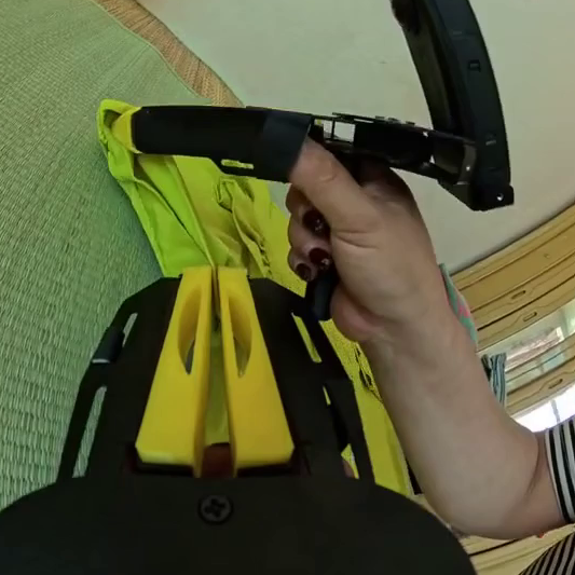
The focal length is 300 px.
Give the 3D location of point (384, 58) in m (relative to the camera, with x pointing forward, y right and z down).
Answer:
(0.837, 0.364, -0.741)

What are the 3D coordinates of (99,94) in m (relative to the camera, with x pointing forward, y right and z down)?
(0.278, -0.217, -0.241)

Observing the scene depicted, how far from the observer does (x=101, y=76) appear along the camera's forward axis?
0.29m

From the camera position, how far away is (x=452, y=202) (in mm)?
1463

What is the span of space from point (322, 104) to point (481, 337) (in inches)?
63.56

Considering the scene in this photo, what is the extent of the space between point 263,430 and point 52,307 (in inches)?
6.87

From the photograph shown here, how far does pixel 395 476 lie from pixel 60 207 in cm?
83.1

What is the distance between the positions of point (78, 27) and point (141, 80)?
139 millimetres

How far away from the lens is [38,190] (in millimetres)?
175

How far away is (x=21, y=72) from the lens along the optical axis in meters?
0.18

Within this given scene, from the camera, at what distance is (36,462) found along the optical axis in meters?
0.11

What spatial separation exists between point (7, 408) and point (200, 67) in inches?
34.64

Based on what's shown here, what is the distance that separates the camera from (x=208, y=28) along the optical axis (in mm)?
669

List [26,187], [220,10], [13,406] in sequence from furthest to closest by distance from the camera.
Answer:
[220,10] > [26,187] > [13,406]

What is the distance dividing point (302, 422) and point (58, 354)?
16.6 centimetres

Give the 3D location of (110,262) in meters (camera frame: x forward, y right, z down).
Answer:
(0.218, -0.142, -0.020)

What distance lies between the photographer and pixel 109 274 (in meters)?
0.21

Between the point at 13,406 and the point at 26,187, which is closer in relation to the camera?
the point at 13,406

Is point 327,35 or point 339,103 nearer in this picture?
point 327,35

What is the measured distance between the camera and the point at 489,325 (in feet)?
5.67

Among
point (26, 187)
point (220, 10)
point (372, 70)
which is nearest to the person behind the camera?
point (26, 187)

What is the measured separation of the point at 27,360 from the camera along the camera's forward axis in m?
0.13
